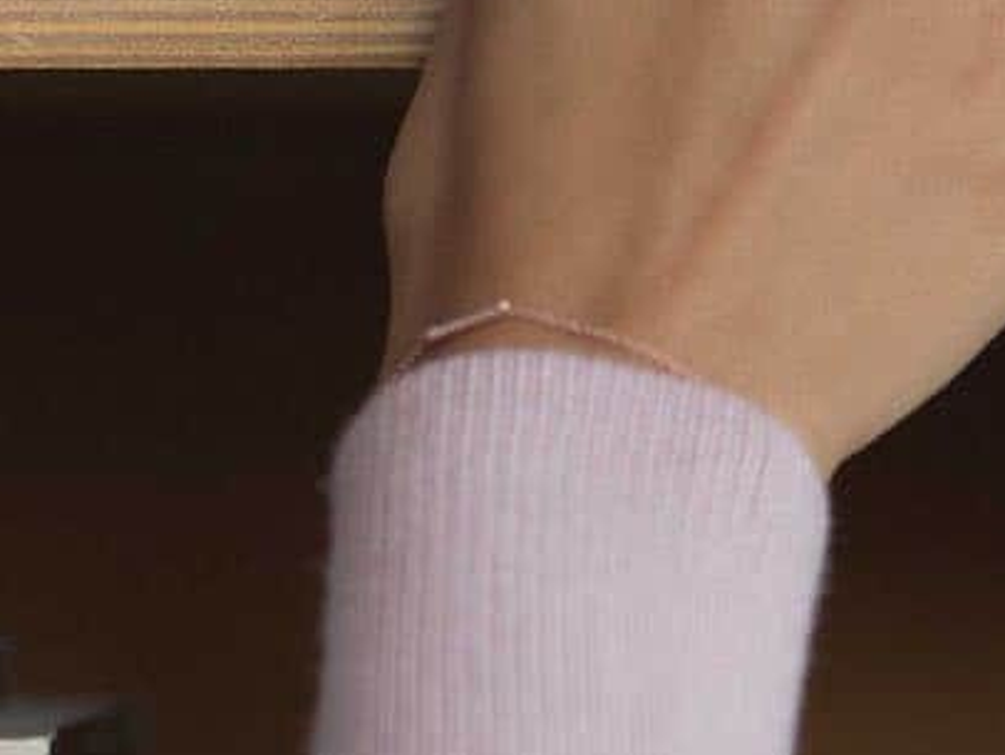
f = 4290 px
* **camera-to-thin gold bracelet at (542, 326) distance:** 567 mm.
